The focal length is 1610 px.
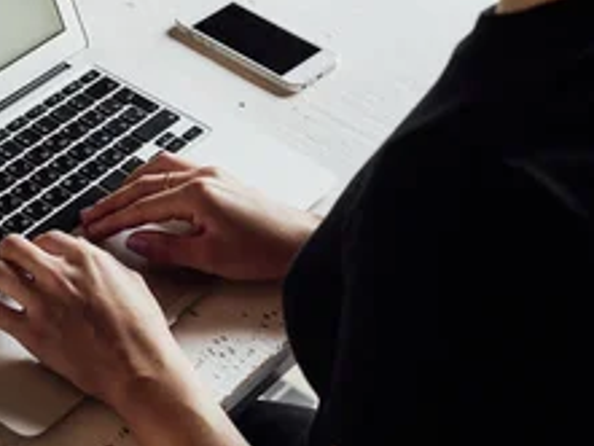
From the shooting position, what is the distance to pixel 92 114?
48.9 inches

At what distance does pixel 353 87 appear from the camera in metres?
1.34

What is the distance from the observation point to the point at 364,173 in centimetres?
84

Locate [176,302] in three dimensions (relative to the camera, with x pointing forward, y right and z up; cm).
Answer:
(111, -8, -6)

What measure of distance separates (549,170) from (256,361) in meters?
0.37

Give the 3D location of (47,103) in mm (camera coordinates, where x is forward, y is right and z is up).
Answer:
(1242, -195, 93)

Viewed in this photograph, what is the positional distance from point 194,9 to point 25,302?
438 mm

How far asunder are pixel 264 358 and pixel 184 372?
0.29ft

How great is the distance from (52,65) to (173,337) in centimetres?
31

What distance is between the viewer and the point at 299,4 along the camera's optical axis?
4.66 feet

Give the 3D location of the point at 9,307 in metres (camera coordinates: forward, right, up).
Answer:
(1.04, -0.19, -0.06)

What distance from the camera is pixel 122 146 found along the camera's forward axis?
1.22 m

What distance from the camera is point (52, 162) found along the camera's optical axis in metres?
1.19

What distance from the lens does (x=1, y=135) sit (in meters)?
1.20

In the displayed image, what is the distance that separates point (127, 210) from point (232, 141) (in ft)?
0.52

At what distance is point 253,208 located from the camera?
112 centimetres

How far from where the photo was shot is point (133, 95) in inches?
50.0
